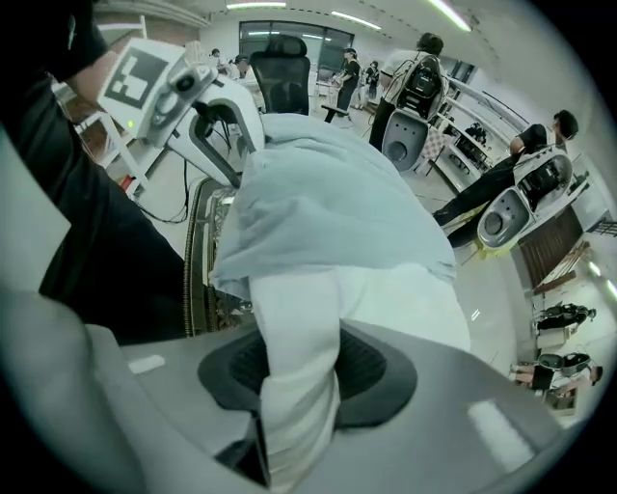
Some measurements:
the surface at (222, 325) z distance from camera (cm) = 24.0
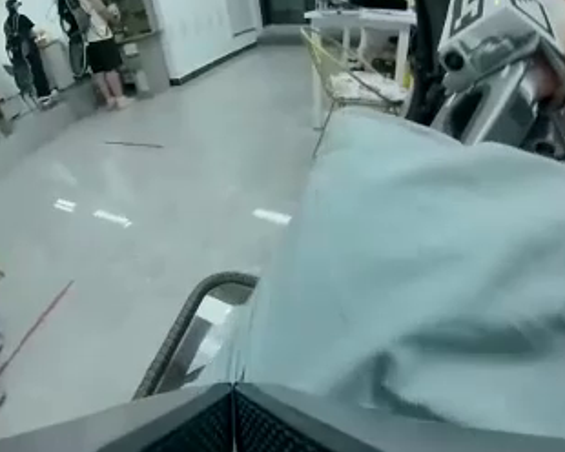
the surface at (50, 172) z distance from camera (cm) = 188.5
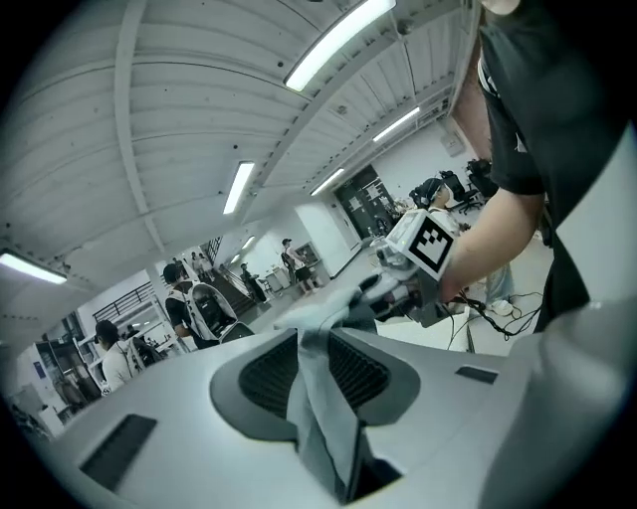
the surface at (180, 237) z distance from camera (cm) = 278.8
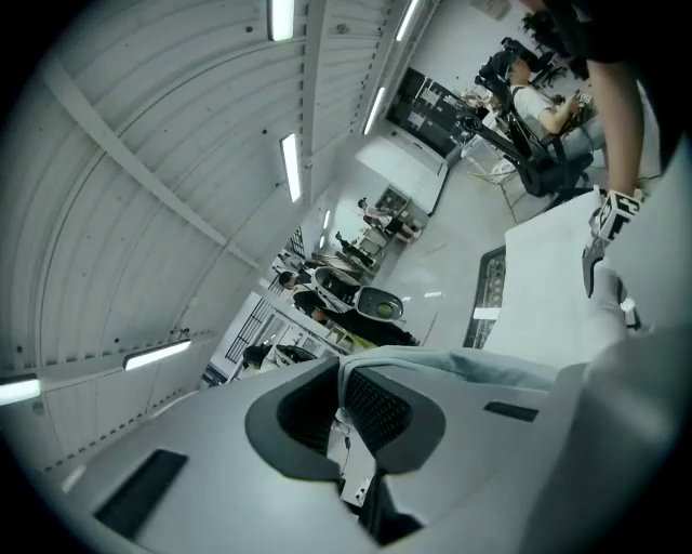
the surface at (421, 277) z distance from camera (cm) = 263.6
